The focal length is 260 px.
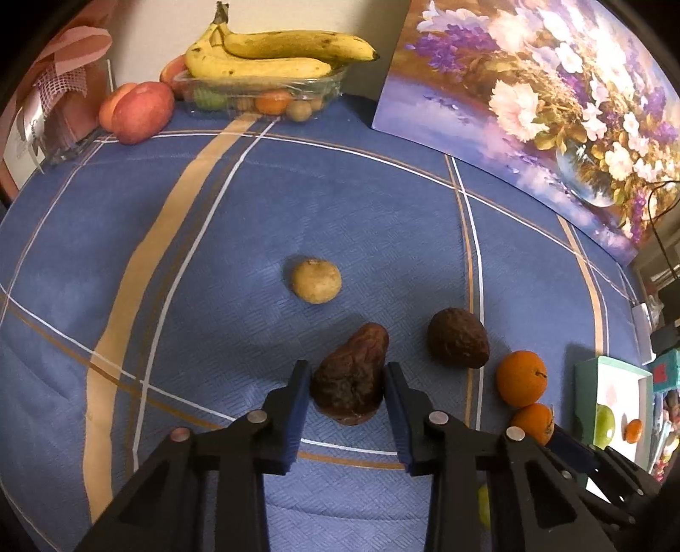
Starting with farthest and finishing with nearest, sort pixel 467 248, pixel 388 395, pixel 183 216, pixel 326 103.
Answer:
pixel 326 103, pixel 467 248, pixel 183 216, pixel 388 395

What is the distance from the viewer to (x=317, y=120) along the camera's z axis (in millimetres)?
226

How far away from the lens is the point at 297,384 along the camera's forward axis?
0.097 metres

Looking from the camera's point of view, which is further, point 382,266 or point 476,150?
point 476,150

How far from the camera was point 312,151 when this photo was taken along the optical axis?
7.81 inches

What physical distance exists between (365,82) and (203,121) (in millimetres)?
213

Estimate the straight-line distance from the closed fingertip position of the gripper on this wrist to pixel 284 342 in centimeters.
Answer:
3.3

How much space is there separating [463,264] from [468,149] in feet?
0.539

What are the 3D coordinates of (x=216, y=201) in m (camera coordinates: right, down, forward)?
(-0.090, -0.069, 0.159)

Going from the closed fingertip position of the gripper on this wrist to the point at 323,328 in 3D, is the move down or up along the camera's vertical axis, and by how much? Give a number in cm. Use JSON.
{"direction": "up", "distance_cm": 1.9}

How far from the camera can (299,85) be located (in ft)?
0.606

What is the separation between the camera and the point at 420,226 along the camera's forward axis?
0.184 meters

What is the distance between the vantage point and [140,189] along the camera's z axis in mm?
153

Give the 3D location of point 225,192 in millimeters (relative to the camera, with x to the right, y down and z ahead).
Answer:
(-86, -78, 164)

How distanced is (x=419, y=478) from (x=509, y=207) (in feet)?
0.885

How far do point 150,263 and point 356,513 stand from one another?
0.626 ft

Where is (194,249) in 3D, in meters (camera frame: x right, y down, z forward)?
(-0.094, -0.031, 0.143)

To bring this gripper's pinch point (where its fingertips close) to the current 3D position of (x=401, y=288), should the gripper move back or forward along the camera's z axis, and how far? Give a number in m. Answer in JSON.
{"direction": "forward", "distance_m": 0.029}

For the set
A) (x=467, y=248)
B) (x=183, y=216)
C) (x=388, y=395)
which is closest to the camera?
(x=388, y=395)

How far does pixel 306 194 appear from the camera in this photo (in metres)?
0.175

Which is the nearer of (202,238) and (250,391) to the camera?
(250,391)

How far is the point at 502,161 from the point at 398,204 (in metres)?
0.180

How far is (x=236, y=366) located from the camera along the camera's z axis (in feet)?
0.403

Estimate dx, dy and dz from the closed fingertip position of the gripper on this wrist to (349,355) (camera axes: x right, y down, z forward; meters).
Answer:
(0.003, -0.009, -0.014)

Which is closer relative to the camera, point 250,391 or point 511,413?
point 250,391

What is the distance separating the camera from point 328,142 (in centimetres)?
20.8

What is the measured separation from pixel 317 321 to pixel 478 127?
26.7cm
